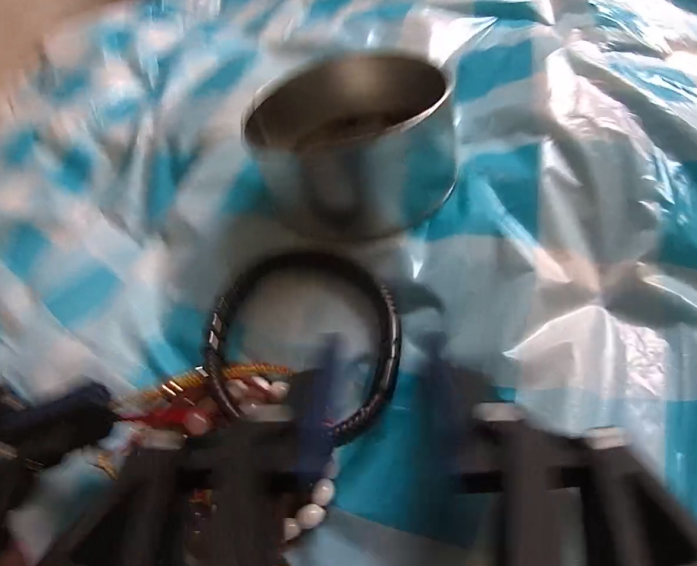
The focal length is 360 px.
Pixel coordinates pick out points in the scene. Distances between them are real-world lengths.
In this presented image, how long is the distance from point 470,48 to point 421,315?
8.33 inches

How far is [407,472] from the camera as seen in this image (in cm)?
10.8

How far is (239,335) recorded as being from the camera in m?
0.155

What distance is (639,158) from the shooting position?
4.53 inches

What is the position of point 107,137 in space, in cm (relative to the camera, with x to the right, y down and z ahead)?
(-28.6, -16.0, 32.8)

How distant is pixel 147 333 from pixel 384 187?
0.464ft

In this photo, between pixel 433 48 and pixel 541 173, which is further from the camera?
pixel 433 48

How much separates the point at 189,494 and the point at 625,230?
0.170 meters

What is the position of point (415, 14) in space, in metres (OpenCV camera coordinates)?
(0.053, -0.234, 0.250)

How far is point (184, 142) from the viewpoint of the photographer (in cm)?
24.6

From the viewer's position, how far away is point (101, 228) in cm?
25.2

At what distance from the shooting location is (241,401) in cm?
12.2

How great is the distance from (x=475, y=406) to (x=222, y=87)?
0.954ft

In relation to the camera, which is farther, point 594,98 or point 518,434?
point 594,98

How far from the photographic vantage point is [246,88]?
247 millimetres

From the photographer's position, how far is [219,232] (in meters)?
0.188

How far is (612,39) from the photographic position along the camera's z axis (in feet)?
0.560

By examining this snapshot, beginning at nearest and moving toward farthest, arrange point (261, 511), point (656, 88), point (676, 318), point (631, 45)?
point (261, 511), point (676, 318), point (656, 88), point (631, 45)

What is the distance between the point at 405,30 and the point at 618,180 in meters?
0.218

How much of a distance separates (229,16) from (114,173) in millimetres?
347

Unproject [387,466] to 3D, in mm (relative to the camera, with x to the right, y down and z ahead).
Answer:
(12, 62, 112)

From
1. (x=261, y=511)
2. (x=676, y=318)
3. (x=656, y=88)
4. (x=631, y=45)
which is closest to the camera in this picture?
(x=261, y=511)

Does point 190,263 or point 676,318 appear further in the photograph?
point 190,263
